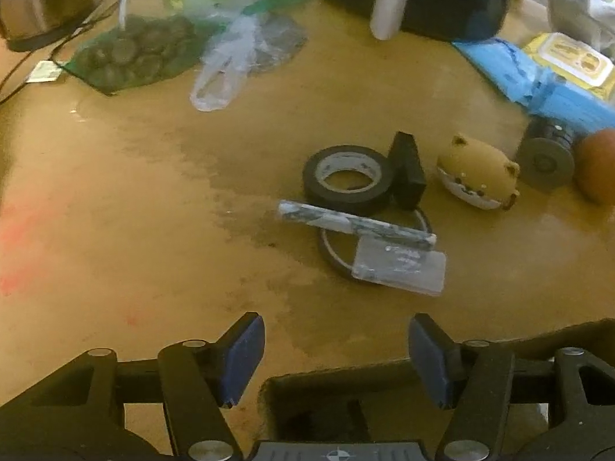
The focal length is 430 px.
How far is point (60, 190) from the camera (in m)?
0.336
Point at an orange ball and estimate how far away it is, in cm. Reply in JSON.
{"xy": [610, 171], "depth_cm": 35.1}
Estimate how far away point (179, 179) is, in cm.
35.4
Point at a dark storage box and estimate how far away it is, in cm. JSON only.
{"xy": [603, 337], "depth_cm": 24.6}
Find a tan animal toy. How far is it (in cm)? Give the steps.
Pixel: (481, 180)
Edge pixels: (464, 202), (493, 147)
Span in the image = √((493 − 464)² + (202 − 147)²) = 62 px
Real span ≈ 5.2 cm
Distance from the camera = focal length × real span / span in the image = 430 × 5.2 / 62 = 36.1 cm
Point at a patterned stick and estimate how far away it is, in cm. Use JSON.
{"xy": [353, 224], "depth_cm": 31.7}
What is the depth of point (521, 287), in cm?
33.0
